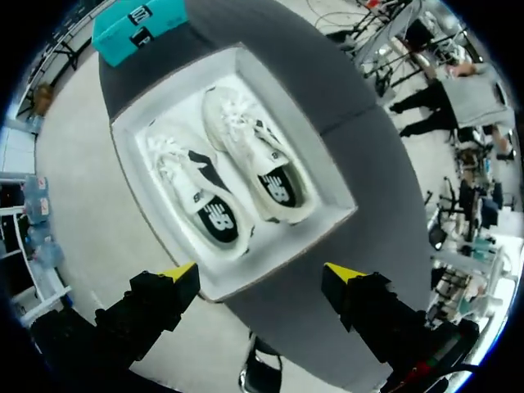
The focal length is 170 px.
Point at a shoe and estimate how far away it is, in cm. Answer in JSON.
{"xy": [239, 133], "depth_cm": 23.8}
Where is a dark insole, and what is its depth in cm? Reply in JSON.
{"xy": [217, 217], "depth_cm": 28.9}
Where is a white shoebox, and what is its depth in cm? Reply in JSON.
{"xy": [175, 97], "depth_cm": 29.1}
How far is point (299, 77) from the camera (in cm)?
34.5
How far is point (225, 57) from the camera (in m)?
0.257
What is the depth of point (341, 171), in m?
0.367
